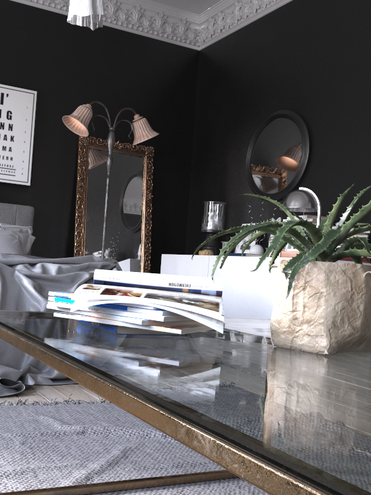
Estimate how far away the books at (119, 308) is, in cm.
137.3
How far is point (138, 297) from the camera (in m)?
1.258
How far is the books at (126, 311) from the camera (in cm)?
135.4
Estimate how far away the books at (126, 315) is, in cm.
136.7
